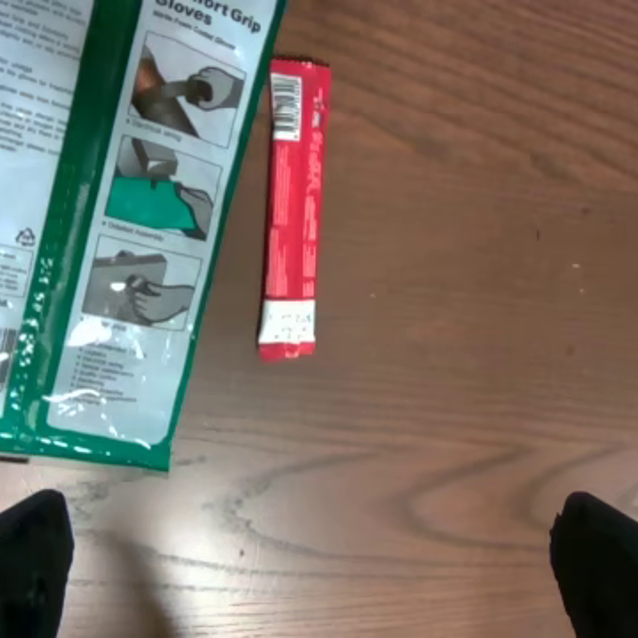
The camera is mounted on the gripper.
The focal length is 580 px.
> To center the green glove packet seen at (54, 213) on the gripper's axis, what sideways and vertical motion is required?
0.116 m to the left / 0.000 m up
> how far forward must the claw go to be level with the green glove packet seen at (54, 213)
0.187 m
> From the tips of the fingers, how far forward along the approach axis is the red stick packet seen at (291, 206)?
0.227 m
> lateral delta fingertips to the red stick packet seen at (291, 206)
0.008 m to the left
